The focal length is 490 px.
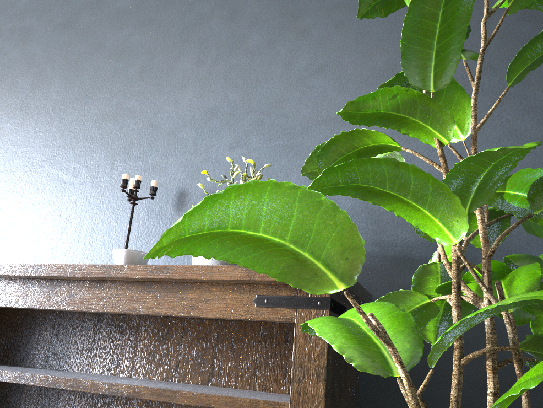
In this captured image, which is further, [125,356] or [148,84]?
[148,84]

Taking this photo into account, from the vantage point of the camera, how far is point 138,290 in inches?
55.5

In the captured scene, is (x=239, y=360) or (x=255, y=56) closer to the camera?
(x=239, y=360)

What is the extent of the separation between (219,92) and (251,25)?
0.34 m

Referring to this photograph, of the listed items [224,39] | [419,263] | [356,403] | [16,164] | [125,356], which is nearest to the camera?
[356,403]

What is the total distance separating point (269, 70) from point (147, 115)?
1.95 ft

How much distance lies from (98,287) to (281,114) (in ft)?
3.14

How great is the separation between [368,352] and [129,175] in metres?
1.69

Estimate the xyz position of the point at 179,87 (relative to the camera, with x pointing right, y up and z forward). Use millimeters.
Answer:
(-408, 516, 2178)

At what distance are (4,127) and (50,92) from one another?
12.2 inches

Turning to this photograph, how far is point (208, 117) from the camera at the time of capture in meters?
2.07

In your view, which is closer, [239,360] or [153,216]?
[239,360]

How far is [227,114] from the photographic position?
2.04 metres

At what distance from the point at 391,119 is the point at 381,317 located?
1.41 ft

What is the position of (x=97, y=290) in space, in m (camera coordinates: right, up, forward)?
(-0.52, -0.26, 1.46)

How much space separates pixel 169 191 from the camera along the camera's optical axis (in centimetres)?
201

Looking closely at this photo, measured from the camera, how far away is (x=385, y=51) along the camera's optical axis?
1872 millimetres

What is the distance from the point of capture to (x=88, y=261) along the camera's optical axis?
2043 mm

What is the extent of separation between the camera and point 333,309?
1.23 m

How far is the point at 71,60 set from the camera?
2.50m

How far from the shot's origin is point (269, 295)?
126 cm

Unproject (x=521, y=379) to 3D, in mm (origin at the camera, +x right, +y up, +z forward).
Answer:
(265, -185, 515)

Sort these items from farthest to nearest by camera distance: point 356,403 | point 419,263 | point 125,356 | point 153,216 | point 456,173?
point 153,216 → point 125,356 → point 419,263 → point 356,403 → point 456,173
